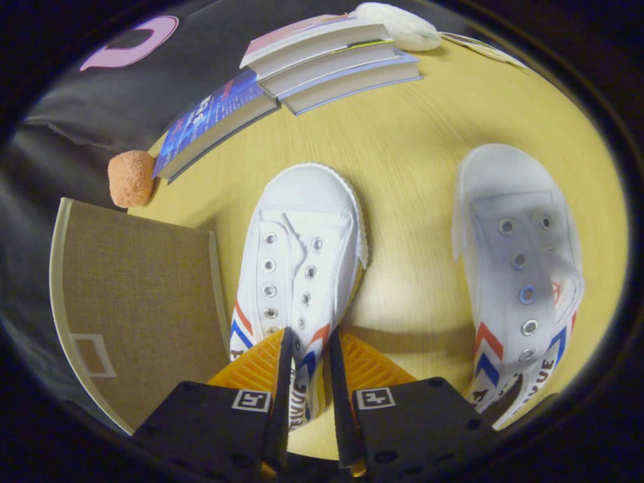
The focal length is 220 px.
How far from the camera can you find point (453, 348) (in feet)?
0.406

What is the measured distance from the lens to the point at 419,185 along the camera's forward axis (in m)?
0.156

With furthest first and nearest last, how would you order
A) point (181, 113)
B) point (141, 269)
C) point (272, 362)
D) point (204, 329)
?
1. point (181, 113)
2. point (204, 329)
3. point (141, 269)
4. point (272, 362)

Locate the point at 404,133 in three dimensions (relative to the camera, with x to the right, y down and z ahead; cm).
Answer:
(7.4, -11.1, 16.5)

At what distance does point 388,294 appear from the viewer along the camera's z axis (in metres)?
0.153

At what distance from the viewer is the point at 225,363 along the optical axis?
7.22 inches

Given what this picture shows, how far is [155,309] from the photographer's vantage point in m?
0.137

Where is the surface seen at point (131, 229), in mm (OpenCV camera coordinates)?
(-161, -14, 135)

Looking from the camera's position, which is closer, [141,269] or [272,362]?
[272,362]

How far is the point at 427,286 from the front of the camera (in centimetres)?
14.3

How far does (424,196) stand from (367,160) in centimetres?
6.0

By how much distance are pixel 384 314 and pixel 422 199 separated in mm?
104

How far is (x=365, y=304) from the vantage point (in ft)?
0.520

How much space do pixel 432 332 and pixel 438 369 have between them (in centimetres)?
3.8

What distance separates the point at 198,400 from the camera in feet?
0.165

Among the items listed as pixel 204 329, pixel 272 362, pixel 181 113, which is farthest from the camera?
pixel 181 113

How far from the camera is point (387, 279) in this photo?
0.156m

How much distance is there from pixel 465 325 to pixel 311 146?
226mm

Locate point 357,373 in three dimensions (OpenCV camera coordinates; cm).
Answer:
(1.8, 7.1, 8.6)

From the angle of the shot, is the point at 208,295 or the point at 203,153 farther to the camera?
the point at 203,153

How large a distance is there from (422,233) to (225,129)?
0.956 ft

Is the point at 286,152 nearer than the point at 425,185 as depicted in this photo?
No

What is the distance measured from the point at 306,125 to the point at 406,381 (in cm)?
26.2
